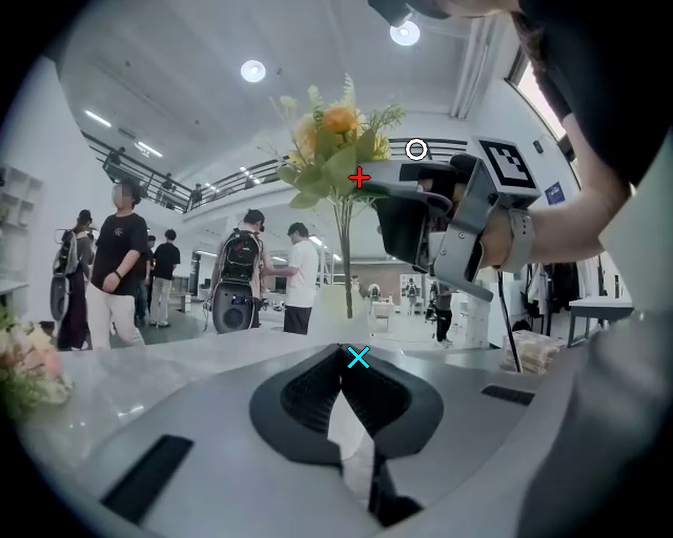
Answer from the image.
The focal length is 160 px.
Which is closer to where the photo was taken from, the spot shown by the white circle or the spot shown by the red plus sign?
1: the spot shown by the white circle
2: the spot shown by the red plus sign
2

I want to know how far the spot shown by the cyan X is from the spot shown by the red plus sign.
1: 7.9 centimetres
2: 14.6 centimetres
2

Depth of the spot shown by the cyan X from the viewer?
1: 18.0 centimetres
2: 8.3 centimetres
2

